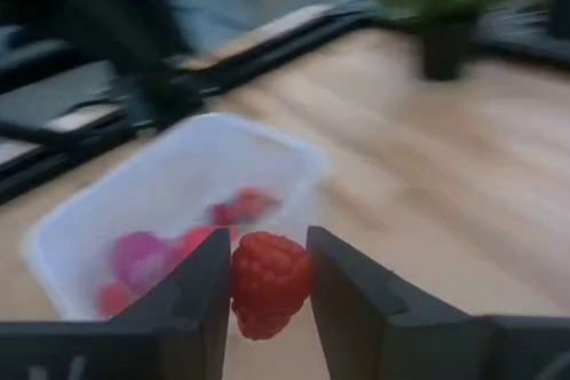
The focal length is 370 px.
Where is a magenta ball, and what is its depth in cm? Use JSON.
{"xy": [143, 253], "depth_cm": 29.1}
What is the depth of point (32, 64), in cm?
75.9
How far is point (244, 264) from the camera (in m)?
0.095
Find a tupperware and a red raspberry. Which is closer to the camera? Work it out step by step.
Tupperware: pixel (181, 215), depth ~ 36.9 cm
Red raspberry: pixel (270, 285), depth ~ 9.2 cm
Comparison: 9.2 < 36.9
Answer: red raspberry
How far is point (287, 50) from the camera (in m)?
0.594
